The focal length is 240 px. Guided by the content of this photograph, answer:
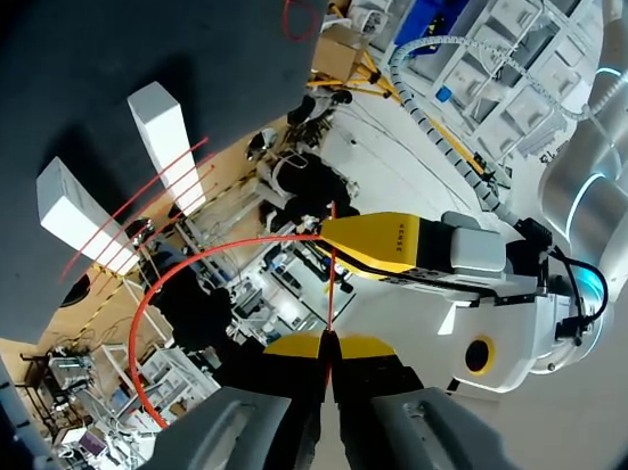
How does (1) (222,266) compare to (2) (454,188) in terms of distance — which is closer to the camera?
(1) (222,266)

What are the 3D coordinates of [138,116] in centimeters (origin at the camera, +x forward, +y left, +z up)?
(24.9, 26.1, 16.8)

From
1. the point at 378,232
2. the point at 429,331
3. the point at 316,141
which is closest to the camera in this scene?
the point at 378,232

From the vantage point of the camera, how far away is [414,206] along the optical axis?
286.7cm

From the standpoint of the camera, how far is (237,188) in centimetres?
237.4

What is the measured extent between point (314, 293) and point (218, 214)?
4.001 m

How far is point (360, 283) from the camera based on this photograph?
5.651 m

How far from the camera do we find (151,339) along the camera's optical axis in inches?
119.38

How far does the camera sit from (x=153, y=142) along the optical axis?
281mm

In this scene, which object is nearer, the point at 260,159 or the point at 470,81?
the point at 470,81

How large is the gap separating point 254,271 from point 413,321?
230.9 cm

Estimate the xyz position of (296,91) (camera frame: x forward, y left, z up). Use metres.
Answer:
(0.632, 0.058, 0.431)

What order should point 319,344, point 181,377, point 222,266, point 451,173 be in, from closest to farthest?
1. point 319,344
2. point 222,266
3. point 451,173
4. point 181,377

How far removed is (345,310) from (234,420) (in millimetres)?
6229

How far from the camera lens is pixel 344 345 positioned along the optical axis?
85 millimetres

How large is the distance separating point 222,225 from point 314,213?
1161 millimetres

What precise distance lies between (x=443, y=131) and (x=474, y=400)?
193.5 centimetres

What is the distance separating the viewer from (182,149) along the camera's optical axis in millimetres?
346

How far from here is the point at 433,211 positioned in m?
2.687

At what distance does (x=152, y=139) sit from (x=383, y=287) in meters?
5.178

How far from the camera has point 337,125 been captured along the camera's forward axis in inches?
109.57

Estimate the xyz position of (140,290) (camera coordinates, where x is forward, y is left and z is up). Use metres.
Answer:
(1.903, 1.742, -0.570)

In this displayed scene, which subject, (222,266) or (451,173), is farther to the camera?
(451,173)
